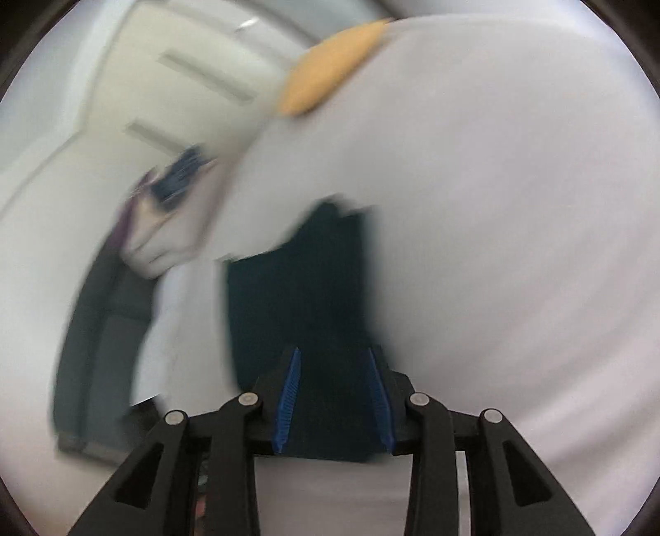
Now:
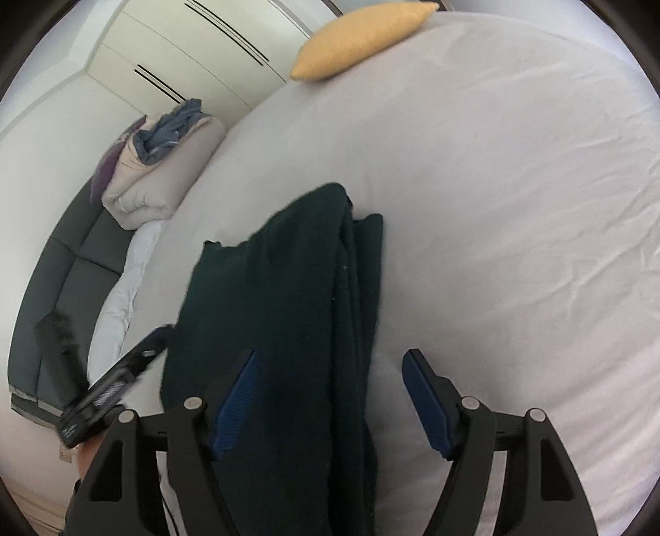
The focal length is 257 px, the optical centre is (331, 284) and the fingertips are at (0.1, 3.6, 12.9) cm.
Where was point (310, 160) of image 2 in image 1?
[309, 186]
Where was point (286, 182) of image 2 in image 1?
[293, 208]
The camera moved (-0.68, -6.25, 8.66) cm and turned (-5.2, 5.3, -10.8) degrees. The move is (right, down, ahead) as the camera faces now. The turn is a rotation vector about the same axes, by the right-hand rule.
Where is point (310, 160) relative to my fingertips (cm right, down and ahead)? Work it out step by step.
Match in image 1: (309, 186)
Lens distortion: small
With the camera's turn undone = (309, 186) rotated by (5.2, -5.3, 10.8) degrees = (306, 152)
Parallax in y = 152 - 160 = -8 px, too small to triangulate
Depth by eye: about 26.8 cm
Right of the camera: about -2.4 cm
Down from the camera: about -14.2 cm
From the fingertips = (right, down, depth) - fingertips = (-2.4, -14.2, 26.8) - (0.1, 3.6, 12.9) = (-2.5, -17.8, 13.9) cm
Between the fingers? no
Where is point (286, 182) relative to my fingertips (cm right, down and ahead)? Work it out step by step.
Match in image 1: (293, 208)
Lens distortion: too large to triangulate
Depth by eye: about 28.0 cm
Right of the camera: about -5.2 cm
Down from the camera: about -11.9 cm
From the fingertips = (right, down, depth) - fingertips = (-5.2, -11.9, 28.0) - (0.1, 3.6, 12.9) = (-5.3, -15.5, 15.1) cm
Between the fingers? no
